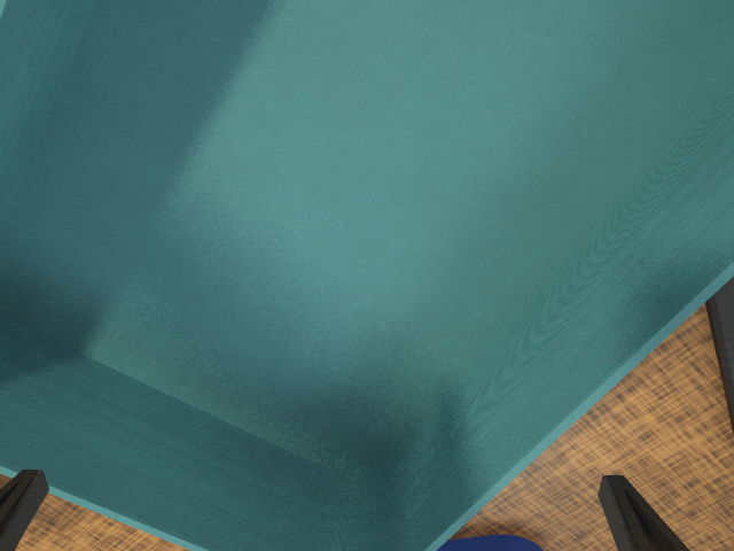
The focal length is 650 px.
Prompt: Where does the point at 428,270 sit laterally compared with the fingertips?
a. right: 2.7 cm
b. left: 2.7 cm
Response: a

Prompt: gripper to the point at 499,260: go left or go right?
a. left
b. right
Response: b

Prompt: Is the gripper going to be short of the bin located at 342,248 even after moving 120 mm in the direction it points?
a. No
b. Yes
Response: b

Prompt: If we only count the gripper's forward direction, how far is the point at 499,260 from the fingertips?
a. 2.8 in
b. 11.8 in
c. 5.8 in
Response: c

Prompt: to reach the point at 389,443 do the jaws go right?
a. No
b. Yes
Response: b

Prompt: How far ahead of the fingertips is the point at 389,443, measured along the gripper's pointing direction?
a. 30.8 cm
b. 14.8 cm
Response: b

